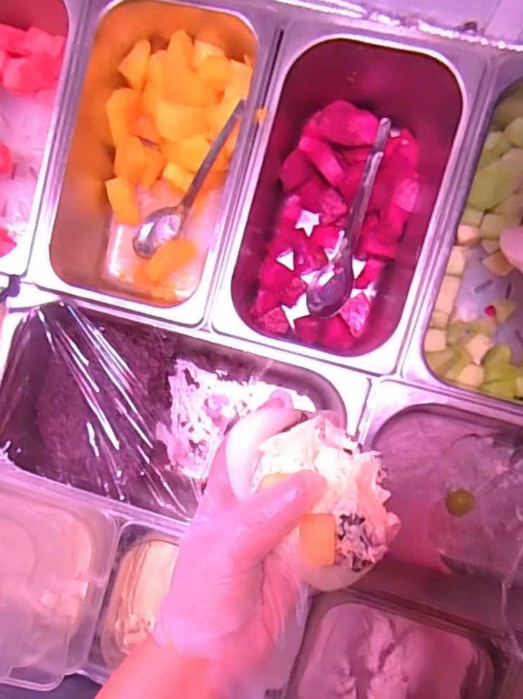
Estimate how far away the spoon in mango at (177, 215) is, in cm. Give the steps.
Opposite edges: (245, 106), (133, 246)
Physical size ≈ 16.3 cm
Size in the image = √((245 - 133)² + (246 - 106)²) = 179 px
Focal length ≈ 510 px
Depth = focal length · physical size / size in the image = 510 · 16.3 / 179 = 46.4 cm
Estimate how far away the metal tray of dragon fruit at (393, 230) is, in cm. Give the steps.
Opposite edges: (392, 47), (302, 346)
Physical size ≈ 27.3 cm
Size in the image = √((392 - 302)² + (346 - 47)²) = 312 px
Depth = focal length · physical size / size in the image = 510 · 27.3 / 312 = 44.6 cm
